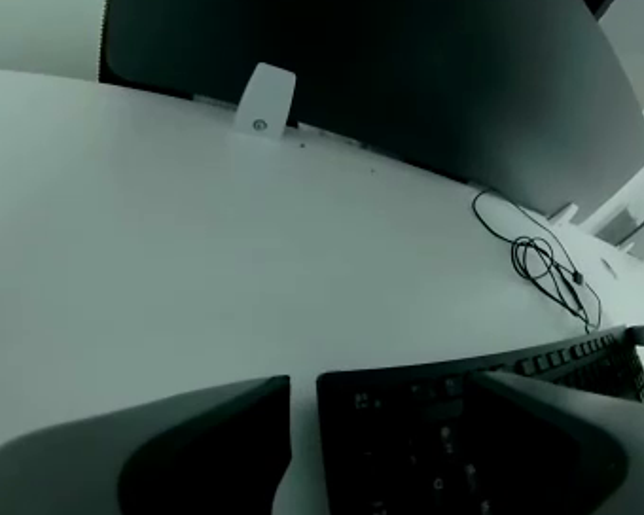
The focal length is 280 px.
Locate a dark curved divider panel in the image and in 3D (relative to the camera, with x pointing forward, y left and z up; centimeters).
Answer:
(351,27), at (18.0, -1.5, 17.5)

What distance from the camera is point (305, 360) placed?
0.136 m

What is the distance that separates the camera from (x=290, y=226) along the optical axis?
0.184 meters

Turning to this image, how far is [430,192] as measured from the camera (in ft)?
0.957

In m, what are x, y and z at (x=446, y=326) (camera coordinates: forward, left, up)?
(0.180, -0.083, -0.049)

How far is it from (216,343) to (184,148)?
0.453 ft

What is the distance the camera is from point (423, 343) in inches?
6.53

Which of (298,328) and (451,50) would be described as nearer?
(298,328)

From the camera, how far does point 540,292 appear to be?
25.7cm

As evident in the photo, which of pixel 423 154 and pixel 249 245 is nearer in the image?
pixel 249 245

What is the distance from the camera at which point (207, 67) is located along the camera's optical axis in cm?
19.6

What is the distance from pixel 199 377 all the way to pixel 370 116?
0.246 metres

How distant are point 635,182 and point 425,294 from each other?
94.7 centimetres

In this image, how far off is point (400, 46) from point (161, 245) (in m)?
0.225

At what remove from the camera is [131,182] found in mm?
156

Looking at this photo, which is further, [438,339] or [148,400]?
[438,339]

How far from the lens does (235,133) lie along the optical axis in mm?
222

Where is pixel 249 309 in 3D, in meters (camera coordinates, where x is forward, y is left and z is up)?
(0.141, 0.036, -0.025)
